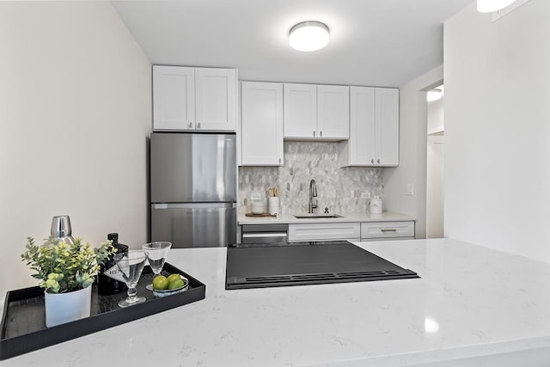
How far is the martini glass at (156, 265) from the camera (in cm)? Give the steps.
Edges: (165, 241), (147, 289)
True span: about 17.3 cm
Span in the image = sqrt((165 - 147)^2 + (289 - 241)^2) = 51 px
Focal length: about 290 px
Distance from the camera = focal length * true span / span in the image = 290 * 17.3 / 51 = 98.4 cm
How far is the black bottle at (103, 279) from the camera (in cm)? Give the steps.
Edges: (114, 232), (111, 294)
True span: about 19.7 cm
Span in the image = sqrt((114 - 111)^2 + (294 - 232)^2) = 62 px
Distance from the camera = focal length * true span / span in the image = 290 * 19.7 / 62 = 92.1 cm
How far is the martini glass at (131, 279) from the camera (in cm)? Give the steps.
Edges: (130, 254), (133, 305)
True span: about 15.1 cm
Span in the image = sqrt((133 - 130)^2 + (305 - 254)^2) = 51 px
Distance from the camera = focal length * true span / span in the image = 290 * 15.1 / 51 = 85.9 cm
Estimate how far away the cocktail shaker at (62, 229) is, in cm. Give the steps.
Edges: (60, 215), (60, 241)
True span: about 9.1 cm
Span in the image = 241 - 215 = 26 px
Distance from the camera = focal length * true span / span in the image = 290 * 9.1 / 26 = 101.5 cm
